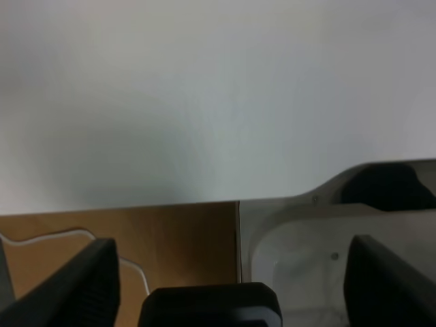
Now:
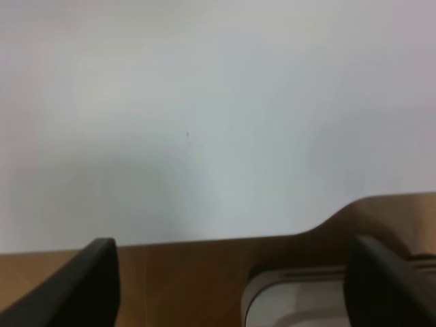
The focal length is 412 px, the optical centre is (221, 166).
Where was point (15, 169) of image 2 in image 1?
[7, 147]
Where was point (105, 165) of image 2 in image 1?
[100, 144]
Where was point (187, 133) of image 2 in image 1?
[185, 115]
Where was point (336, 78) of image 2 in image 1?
[349, 51]
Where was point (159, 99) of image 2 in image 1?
[153, 77]
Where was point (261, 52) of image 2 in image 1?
[268, 19]
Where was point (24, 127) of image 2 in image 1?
[9, 105]
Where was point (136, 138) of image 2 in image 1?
[131, 119]
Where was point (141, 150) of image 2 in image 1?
[137, 131]
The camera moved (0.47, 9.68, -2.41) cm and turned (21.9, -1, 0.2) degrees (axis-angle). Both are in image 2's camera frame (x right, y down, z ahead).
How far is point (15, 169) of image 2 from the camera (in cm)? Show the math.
Same point in image 1: (7, 147)
Lens distortion: small
Without the rotation = (7, 147) rotated by (-21.9, 1, -0.2) degrees = (4, 310)
Disparity in y = 310 − 169 = 141 px
Pixels from centre = 310 − 166 = 144 px
Depth = (focal length × move down − pixels from centre × move ahead) ÷ disparity = (412 × 9.68 − 144 × (-2.41)) ÷ 141 = (3988.16 − (-347.04)) ÷ 141 = 4335.2 ÷ 141 = 30.7 cm
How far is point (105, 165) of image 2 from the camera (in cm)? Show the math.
Same point in image 1: (100, 144)
Lens distortion: small
Without the rotation = (100, 144) rotated by (-21.9, 1, -0.2) degrees = (102, 307)
Disparity in y = 307 − 165 = 142 px
Pixels from centre = 307 − 166 = 141 px
Depth = (focal length × move down − pixels from centre × move ahead) ÷ disparity = (412 × 9.68 − 141 × (-2.41)) ÷ 142 = (3988.16 − (-339.81)) ÷ 142 = 4327.97 ÷ 142 = 30.5 cm
